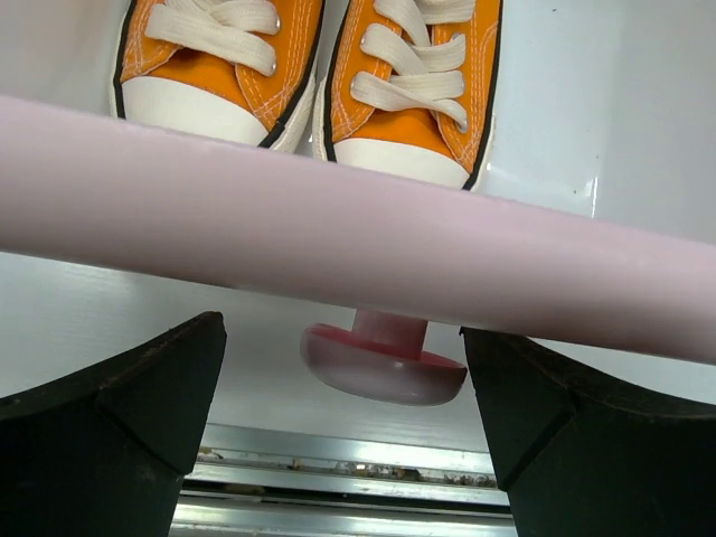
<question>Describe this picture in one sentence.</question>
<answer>A gripper's dark fingers reach toward a pink knob on the front of an open white drawer that holds a pair of orange sneakers with white laces.</answer>
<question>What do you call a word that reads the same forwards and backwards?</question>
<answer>A palindrome</answer>
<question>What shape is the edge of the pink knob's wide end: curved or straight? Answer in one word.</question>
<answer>Curved</answer>
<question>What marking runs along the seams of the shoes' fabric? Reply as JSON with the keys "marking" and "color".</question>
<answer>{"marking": "stitching", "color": "white"}</answer>
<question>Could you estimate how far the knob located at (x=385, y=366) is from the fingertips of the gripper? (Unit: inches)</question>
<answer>1.3 in</answer>
